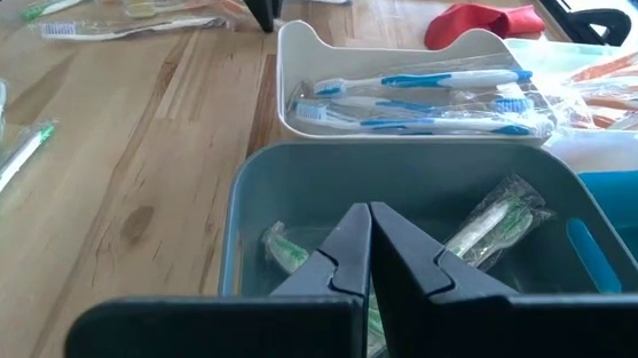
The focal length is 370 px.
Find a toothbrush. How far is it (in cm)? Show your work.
Pixel: (489, 78)
Edges: (314, 87), (530, 76)
Apparent size = √((530 - 314)² + (87 - 76)²) = 216 px
Actual size ≈ 17.8 cm
Depth = focal length × actual size / apparent size = 370 × 17.8 / 216 = 30.5 cm
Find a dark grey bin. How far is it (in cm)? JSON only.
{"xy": [301, 180], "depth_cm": 23.5}
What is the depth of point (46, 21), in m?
0.40
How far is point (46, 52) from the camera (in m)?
0.37
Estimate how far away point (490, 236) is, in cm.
23.0
